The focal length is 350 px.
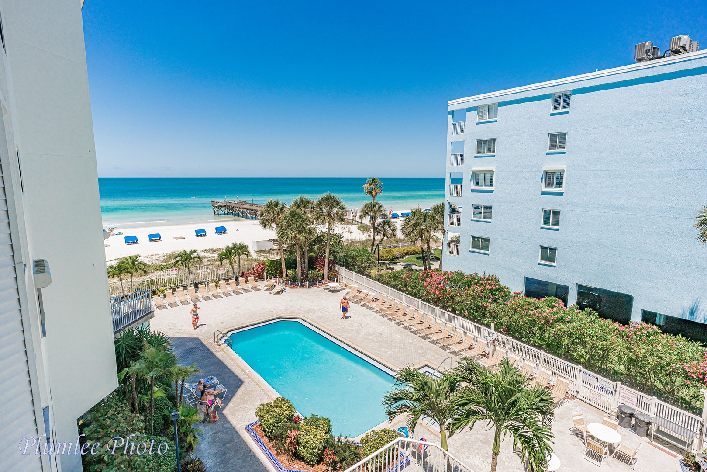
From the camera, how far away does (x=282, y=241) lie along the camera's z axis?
2377 cm

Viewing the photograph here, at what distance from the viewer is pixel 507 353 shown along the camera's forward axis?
14344 millimetres

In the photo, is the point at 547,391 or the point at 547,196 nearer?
the point at 547,391

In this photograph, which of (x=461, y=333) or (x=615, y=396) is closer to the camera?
(x=615, y=396)

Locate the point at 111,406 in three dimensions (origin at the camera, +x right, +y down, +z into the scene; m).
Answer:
(-5.94, 4.17, 8.51)

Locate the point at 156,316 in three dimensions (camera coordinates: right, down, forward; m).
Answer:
(-11.10, 4.52, 19.56)

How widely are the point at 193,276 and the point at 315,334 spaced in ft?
37.4

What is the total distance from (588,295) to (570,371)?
6318 millimetres

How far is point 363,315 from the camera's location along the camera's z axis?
1995cm

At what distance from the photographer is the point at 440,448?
6.46m

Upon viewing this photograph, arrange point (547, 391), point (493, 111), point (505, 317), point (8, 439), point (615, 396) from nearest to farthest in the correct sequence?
point (8, 439) < point (547, 391) < point (615, 396) < point (505, 317) < point (493, 111)

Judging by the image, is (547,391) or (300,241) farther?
(300,241)

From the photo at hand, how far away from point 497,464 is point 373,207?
24.5 m

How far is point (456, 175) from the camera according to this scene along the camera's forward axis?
22281 mm

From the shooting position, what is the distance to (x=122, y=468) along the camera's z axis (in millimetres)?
7578

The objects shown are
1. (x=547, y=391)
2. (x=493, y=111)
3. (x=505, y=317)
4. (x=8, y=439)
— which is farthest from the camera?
(x=493, y=111)

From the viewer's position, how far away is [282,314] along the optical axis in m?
19.9

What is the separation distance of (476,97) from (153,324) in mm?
22119

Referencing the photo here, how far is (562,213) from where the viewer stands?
17734 millimetres

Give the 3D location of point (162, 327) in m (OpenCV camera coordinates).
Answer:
(-9.92, 4.76, 18.05)

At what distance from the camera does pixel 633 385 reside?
12.0 meters

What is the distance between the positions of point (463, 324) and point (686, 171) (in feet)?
36.9

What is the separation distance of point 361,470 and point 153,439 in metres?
5.56
